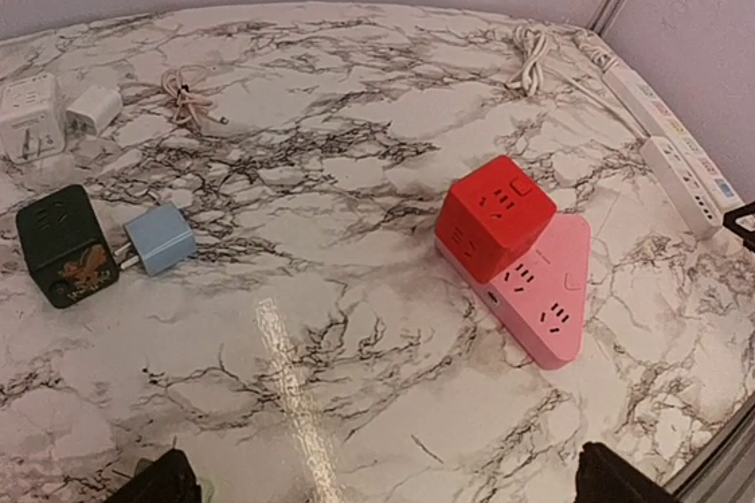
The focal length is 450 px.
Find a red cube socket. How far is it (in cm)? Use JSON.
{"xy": [497, 213], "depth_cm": 29.6}
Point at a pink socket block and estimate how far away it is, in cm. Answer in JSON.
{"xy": [536, 295], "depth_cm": 33.4}
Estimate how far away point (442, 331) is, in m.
0.336
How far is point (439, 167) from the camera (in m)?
0.440
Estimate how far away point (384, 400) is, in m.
0.295
